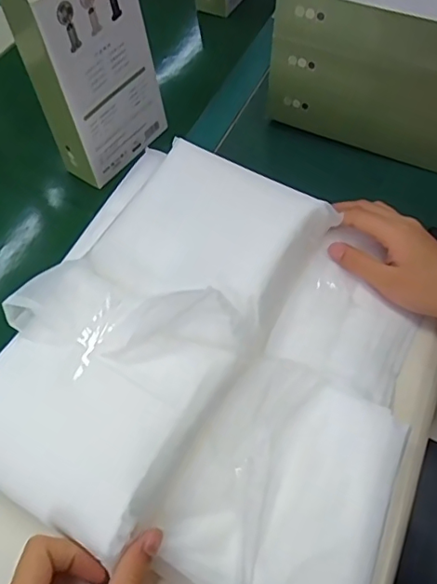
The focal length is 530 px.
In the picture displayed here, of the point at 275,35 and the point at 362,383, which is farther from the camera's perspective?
the point at 275,35

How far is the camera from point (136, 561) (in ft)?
1.01

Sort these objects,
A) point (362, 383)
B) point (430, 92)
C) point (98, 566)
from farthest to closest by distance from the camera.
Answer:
point (430, 92) → point (362, 383) → point (98, 566)

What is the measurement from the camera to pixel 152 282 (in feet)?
1.29

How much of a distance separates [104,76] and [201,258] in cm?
20.8

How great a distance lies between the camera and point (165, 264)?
0.40 metres

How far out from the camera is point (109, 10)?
0.44 metres

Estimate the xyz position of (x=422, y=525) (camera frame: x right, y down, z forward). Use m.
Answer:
(0.191, 0.216, 0.502)

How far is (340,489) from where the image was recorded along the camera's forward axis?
34.9cm

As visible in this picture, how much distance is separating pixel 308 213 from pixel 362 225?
0.173 ft

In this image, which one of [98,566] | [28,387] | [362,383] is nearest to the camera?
[98,566]

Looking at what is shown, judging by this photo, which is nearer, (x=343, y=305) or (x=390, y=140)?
(x=343, y=305)

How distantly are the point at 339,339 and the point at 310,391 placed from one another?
0.169 ft

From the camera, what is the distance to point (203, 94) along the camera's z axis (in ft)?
2.19

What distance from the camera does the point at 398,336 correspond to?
41.4 cm

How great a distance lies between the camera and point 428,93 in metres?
0.46

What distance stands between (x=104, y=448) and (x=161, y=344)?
69 millimetres

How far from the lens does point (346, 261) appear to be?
1.384ft

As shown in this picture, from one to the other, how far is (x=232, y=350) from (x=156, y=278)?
85mm

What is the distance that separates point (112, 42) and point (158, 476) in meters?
0.36

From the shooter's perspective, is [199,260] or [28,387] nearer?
[28,387]

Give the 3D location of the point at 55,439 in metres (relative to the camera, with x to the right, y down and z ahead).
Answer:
(-0.097, 0.087, 0.334)

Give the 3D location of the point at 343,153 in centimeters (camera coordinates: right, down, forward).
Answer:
(13.2, -14.6, 53.9)
